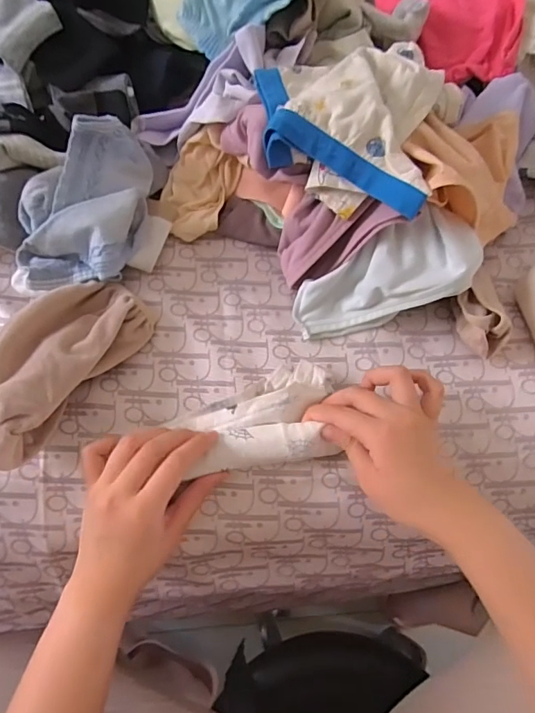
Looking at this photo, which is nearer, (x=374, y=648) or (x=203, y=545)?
(x=203, y=545)

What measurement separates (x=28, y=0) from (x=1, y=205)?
0.792 feet

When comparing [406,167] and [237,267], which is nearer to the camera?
[406,167]

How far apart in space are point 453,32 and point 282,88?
245mm

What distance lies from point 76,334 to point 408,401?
27.6cm

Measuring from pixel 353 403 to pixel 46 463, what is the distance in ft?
0.842

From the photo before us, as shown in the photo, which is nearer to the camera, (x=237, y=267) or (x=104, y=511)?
(x=104, y=511)

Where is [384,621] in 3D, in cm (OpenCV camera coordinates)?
(19.8, 45.0, 78.6)

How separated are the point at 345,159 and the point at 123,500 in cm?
31.1

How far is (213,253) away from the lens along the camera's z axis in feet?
1.513

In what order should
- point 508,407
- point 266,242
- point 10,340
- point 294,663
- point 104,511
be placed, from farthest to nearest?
point 294,663
point 266,242
point 508,407
point 10,340
point 104,511

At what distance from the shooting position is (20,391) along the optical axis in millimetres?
343

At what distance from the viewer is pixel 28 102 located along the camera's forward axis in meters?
0.479

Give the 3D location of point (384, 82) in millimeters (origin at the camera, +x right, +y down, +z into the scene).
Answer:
(98, -230, 387)

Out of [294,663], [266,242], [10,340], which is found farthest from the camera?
[294,663]

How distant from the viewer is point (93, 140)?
41.1cm

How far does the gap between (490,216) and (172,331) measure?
0.310 m

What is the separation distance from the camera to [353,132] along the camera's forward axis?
0.366 meters

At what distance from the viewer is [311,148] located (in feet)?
1.209

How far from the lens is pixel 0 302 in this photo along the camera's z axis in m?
0.429

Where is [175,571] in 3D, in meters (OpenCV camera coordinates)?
(-0.082, 0.191, 0.411)

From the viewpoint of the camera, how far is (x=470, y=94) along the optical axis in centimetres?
49.4

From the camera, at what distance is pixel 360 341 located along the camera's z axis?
0.431m
